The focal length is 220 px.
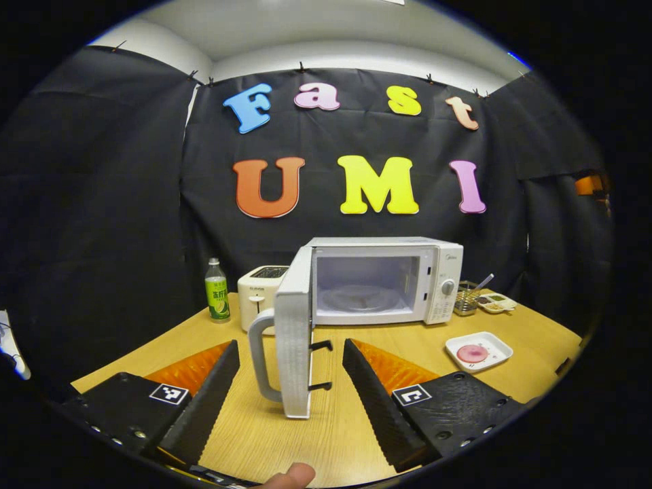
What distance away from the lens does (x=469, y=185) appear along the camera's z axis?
2.762 feet

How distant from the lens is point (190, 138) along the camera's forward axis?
79.5 centimetres

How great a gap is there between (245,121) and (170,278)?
894 millimetres

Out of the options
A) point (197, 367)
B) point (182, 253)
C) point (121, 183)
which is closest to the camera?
point (197, 367)

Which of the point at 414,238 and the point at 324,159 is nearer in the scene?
the point at 414,238

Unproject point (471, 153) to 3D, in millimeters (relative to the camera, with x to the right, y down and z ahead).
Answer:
(766, -522, 840)

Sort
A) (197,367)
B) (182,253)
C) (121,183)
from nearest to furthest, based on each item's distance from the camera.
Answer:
(197,367) → (121,183) → (182,253)

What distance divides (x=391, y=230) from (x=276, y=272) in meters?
0.54

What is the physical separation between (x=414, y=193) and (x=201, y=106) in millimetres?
1180

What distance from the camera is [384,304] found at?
24.27 inches

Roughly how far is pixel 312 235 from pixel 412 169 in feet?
1.85

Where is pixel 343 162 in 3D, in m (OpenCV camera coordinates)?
(0.082, -0.397, 0.870)

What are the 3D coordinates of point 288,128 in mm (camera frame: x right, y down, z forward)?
(-154, -607, 850)

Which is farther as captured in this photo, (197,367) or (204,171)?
(204,171)

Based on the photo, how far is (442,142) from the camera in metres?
0.84

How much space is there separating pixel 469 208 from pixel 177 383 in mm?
1114

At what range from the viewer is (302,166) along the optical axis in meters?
0.86

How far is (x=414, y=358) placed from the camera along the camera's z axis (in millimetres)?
377

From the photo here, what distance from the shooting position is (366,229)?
0.88 metres

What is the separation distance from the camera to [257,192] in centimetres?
85.3

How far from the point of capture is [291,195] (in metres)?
0.86

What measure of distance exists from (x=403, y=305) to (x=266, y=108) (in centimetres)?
110.7

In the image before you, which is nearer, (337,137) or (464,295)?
(464,295)
